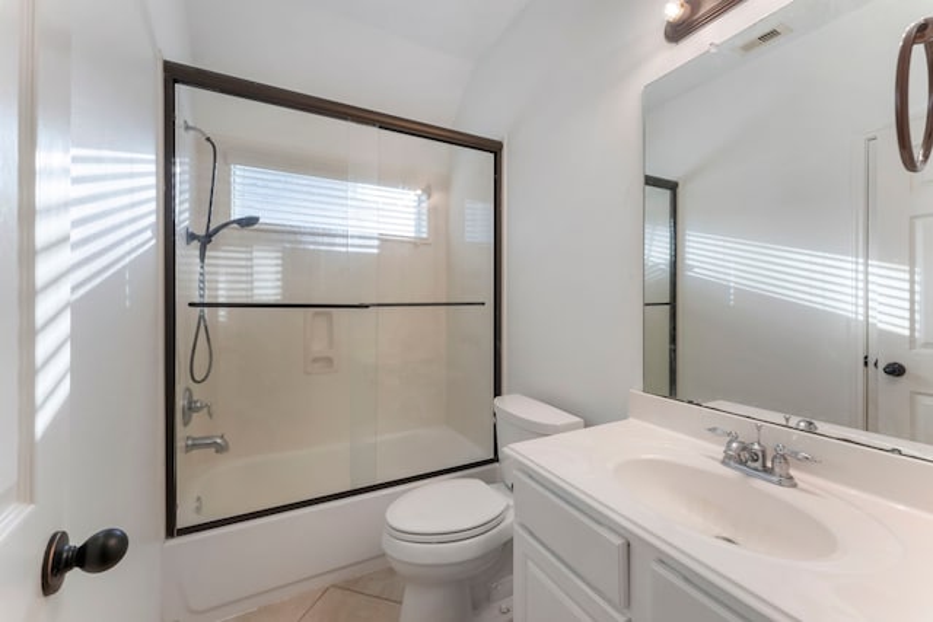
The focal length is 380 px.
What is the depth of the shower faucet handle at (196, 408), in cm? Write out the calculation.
Edges: (187, 386), (187, 426)
Actual size ≈ 16.8 cm
Size in the image = 426 − 386 = 40 px
Depth = focal length × actual size / size in the image = 380 × 16.8 / 40 = 159.6 cm
